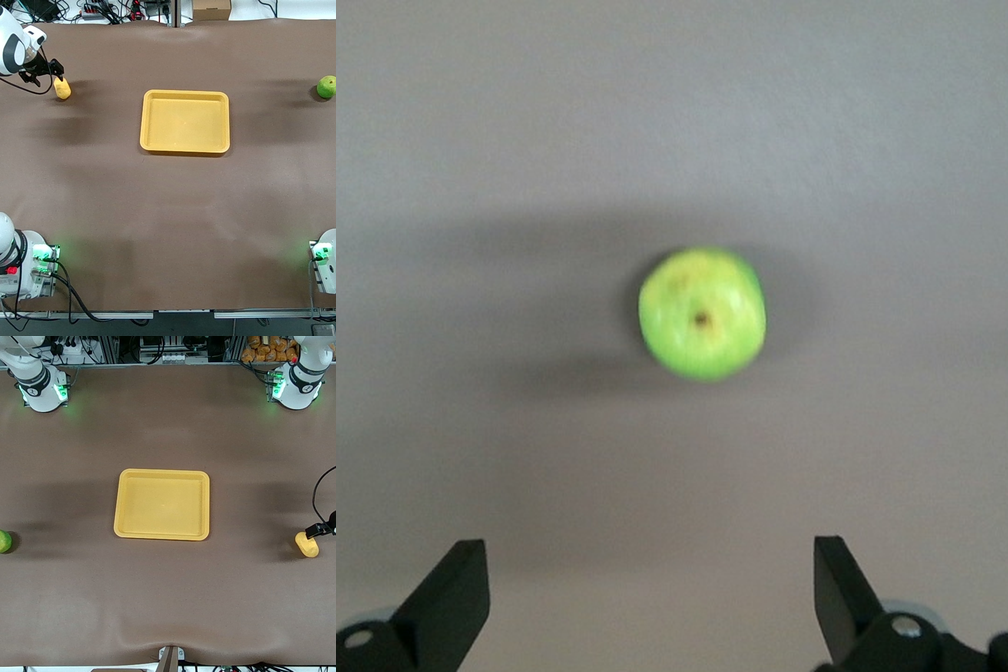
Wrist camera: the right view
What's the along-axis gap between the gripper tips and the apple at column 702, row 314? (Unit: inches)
6.7
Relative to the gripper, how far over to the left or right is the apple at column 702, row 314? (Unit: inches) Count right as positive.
0.8
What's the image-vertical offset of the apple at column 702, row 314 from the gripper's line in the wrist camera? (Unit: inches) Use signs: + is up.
2.3
